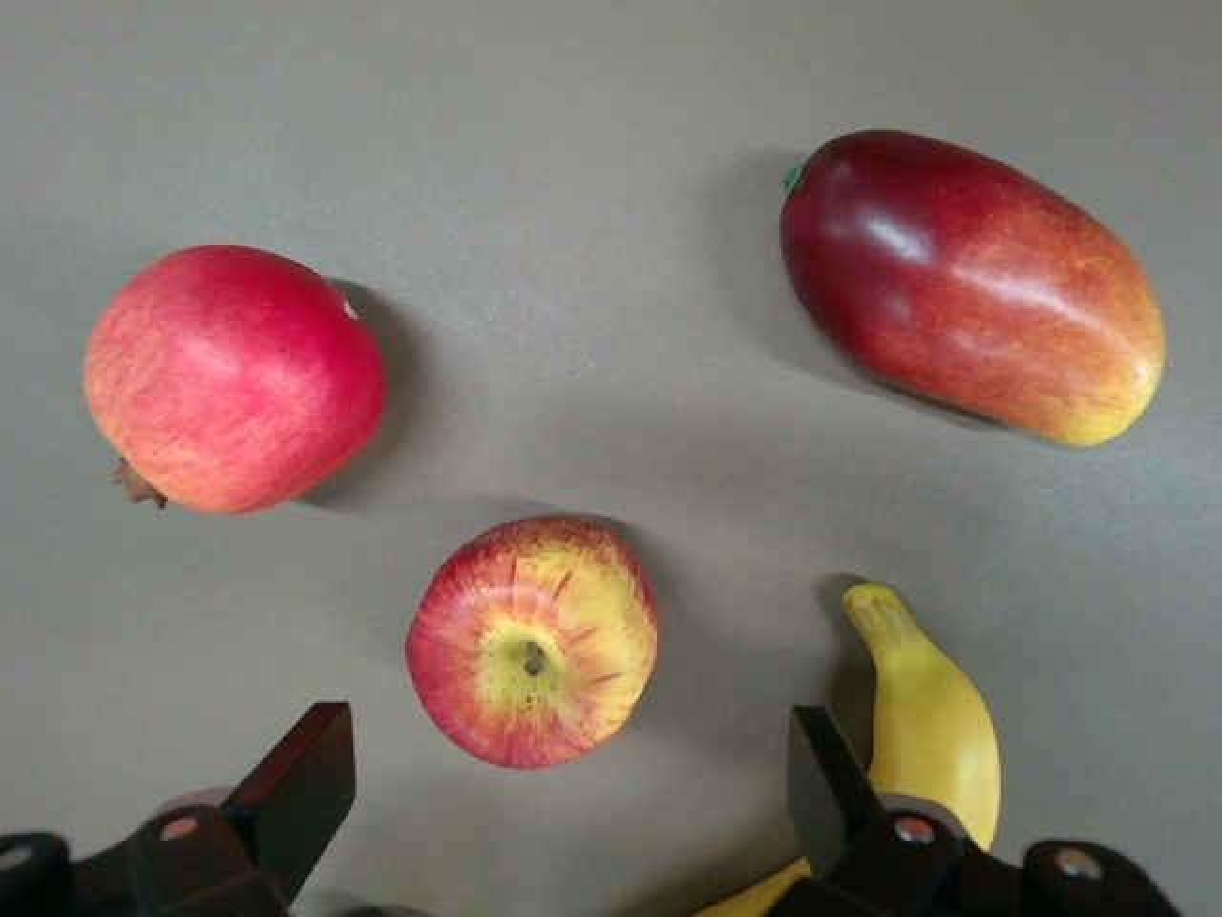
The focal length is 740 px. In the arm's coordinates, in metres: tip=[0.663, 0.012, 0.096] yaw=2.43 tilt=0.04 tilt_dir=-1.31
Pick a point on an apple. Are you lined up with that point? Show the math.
Apple: pixel (533, 640)
Going straight down, the gripper lands at: (583, 688)
Offset right in the image ≈ -0.015 m
Offset up in the image ≈ 0.011 m
Image right, in the arm's axes = (cos(yaw), sin(yaw)) = (cos(2.43), sin(2.43)) = (-0.757, 0.653)
Image up, in the arm's axes = (-sin(yaw), cos(yaw)) = (-0.653, -0.757)
Move = offset right * image right + offset up * image up = -0.015 * (-0.757, 0.653) + 0.011 * (-0.653, -0.757) = (0.004, -0.018) m
Target = tip + move = (0.663, 0.012) + (0.004, -0.018) = (0.667, -0.006) m
Length of the move = sqrt(0.004^2 + (-0.018)^2) = 0.018 m
Lined up (within 0.02 m)? 0.018 < 0.02, so yes
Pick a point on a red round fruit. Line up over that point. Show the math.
Red round fruit: pixel (233, 377)
Going straight down, the gripper lands at: (583, 688)
Offset right in the image ≈ -0.088 m
Offset up in the image ≈ 0.085 m
Image right, in the arm's axes = (cos(yaw), sin(yaw)) = (cos(2.43), sin(2.43)) = (-0.757, 0.653)
Image up, in the arm's axes = (-sin(yaw), cos(yaw)) = (-0.653, -0.757)
Move = offset right * image right + offset up * image up = -0.088 * (-0.757, 0.653) + 0.085 * (-0.653, -0.757) = (0.011, -0.122) m
Target = tip + move = (0.663, 0.012) + (0.011, -0.122) = (0.674, -0.110) m
Length of the move = sqrt(0.011^2 + (-0.122)^2) = 0.122 m
Lined up already (within 0.02 m)? 0.122 >= 0.02, so no
